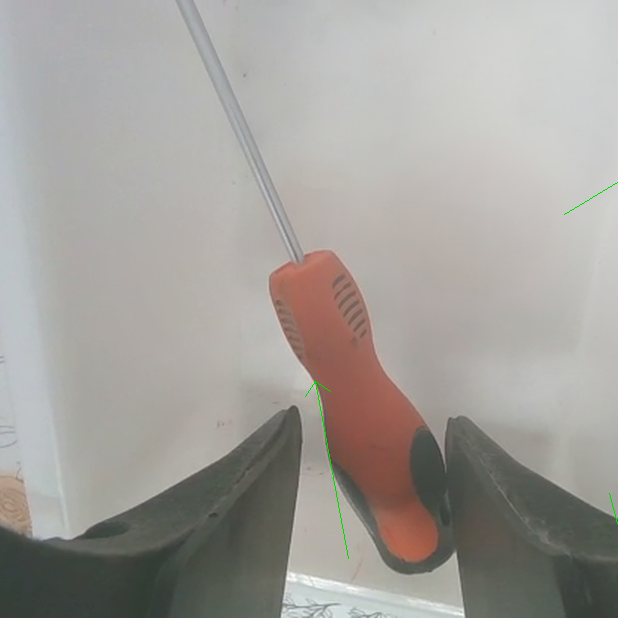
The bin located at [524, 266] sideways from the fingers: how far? right by 4.0 cm
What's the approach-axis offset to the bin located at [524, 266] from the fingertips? 3.6 cm
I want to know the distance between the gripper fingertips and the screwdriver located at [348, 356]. 3.5 cm
